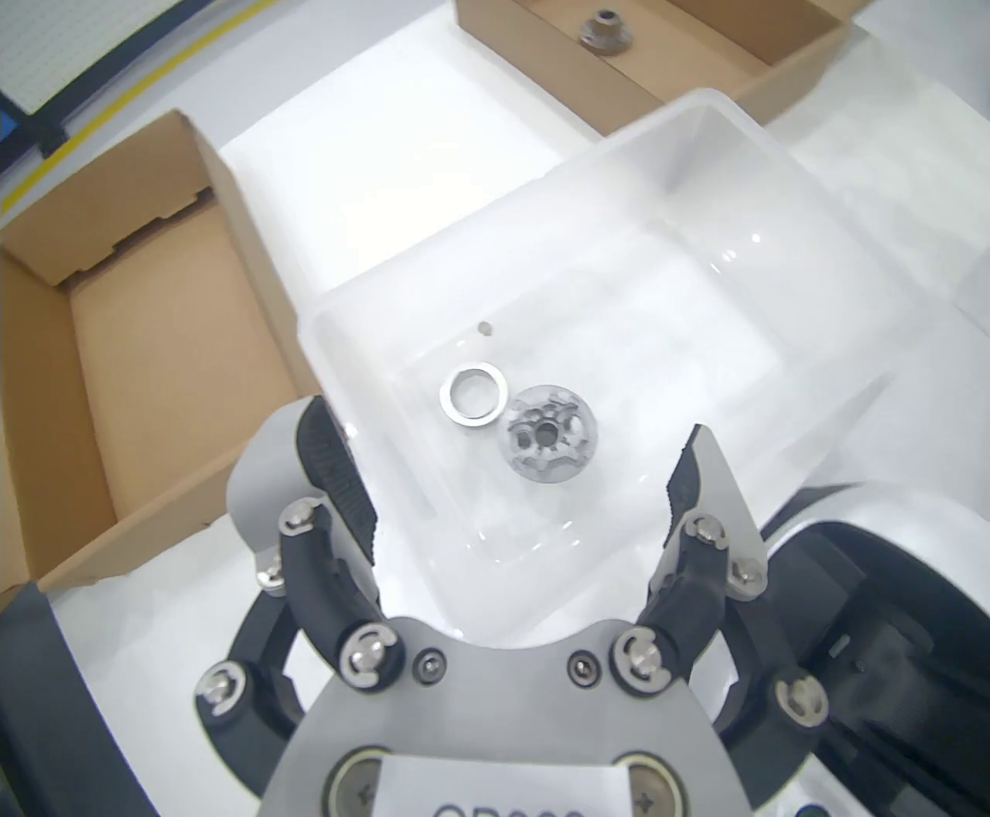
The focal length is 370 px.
More than 4 centimeters wide: is that true of the toothed metal hub @ (x=547, y=438)?
Answer: yes
Camera distance of the toothed metal hub @ (x=547, y=438)? Tell me briefly.
Answer: Roughly 21.4 centimeters from the viewpoint.
